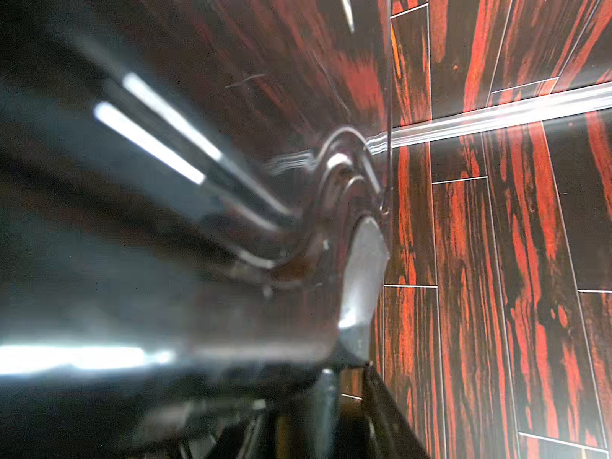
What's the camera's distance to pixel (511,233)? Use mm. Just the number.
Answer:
507
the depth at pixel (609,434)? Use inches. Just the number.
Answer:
15.5
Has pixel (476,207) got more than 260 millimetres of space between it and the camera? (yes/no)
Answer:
yes
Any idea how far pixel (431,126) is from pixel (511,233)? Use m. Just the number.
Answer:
0.282
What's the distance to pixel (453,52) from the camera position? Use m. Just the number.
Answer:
0.445
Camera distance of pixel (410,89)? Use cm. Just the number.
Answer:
53.5
